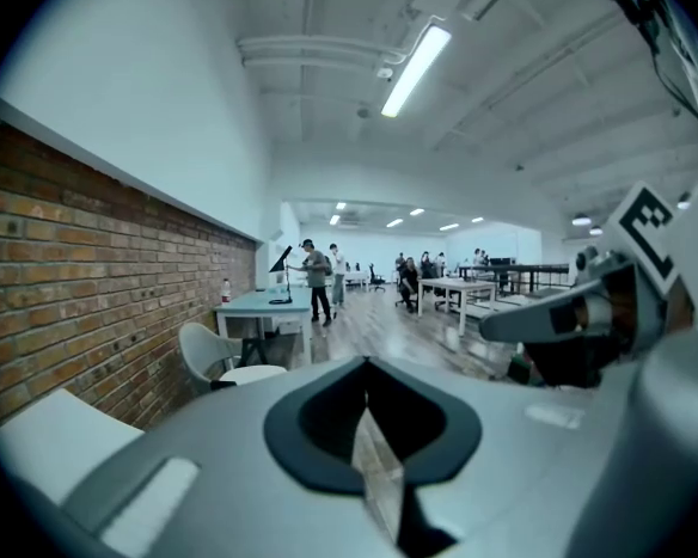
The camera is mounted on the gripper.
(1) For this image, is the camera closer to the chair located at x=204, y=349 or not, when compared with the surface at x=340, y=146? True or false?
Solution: True.
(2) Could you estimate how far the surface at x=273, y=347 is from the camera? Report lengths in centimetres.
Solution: 227.8 cm.
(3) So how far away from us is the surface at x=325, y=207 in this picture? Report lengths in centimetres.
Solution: 489.9 cm.
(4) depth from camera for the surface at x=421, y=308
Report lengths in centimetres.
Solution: 343.9 cm.
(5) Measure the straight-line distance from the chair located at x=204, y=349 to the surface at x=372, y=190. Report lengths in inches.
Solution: 115.8 in.
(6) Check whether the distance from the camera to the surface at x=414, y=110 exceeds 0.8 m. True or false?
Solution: True.
